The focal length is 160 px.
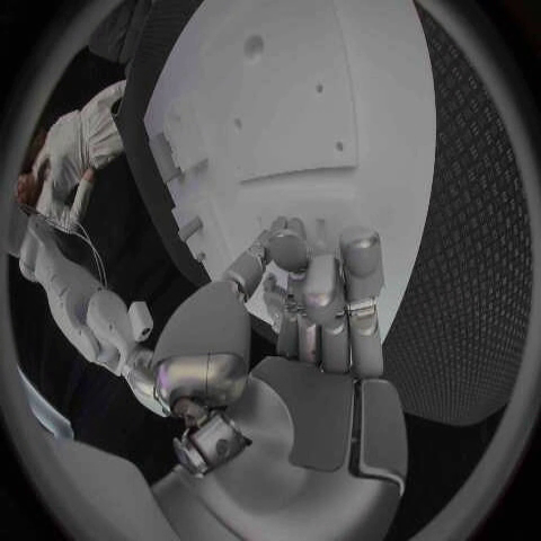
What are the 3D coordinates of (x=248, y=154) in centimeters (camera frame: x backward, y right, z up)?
(-11.2, -2.0, 7.6)

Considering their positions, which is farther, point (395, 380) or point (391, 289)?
point (395, 380)

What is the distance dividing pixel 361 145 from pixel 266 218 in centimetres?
9.4

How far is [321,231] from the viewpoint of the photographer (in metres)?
0.116

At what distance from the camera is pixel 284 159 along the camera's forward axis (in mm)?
99

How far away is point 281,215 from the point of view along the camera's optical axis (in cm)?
12.9

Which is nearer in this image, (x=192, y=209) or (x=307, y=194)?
(x=307, y=194)

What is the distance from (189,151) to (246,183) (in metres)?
0.072

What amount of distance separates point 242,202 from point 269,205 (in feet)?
0.126

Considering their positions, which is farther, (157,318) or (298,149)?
(157,318)

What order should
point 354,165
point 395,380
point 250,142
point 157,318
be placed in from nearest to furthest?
point 354,165 → point 250,142 → point 395,380 → point 157,318

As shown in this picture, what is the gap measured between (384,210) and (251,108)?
0.109 meters

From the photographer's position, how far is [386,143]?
6.3cm

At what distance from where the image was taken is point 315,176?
0.334 feet

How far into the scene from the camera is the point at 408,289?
102mm

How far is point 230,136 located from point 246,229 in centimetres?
8.5

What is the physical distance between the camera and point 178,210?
246 mm

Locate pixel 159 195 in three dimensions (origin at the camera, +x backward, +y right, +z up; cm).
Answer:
(-31.2, -28.8, 15.3)

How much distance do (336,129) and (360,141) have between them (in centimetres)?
1.6

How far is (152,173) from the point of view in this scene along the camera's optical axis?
0.272m

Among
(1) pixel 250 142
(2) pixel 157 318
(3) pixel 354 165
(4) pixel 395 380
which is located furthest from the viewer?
(2) pixel 157 318

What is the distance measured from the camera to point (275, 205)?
0.419ft

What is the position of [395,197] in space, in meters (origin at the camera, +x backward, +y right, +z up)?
(-0.076, 0.078, 0.037)
